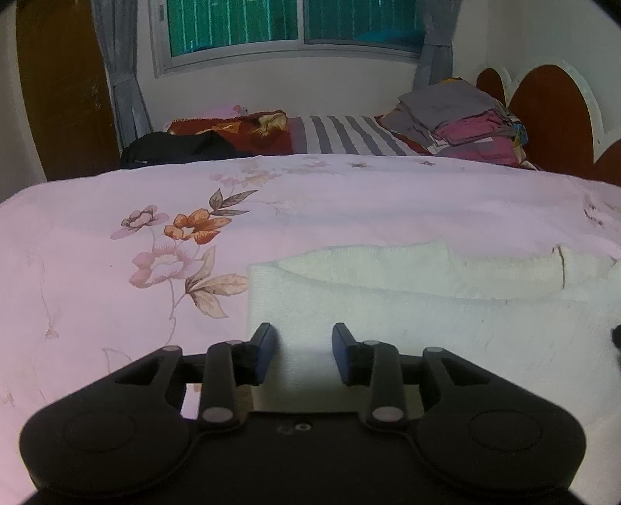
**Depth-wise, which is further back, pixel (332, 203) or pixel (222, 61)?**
Pixel (222, 61)

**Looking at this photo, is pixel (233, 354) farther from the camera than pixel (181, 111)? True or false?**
False

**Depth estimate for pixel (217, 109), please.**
About 148.2 cm

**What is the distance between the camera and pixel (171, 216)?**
About 24.8 cm

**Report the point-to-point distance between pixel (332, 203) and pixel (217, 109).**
About 158.1 cm

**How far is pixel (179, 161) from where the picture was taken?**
About 82.2 cm

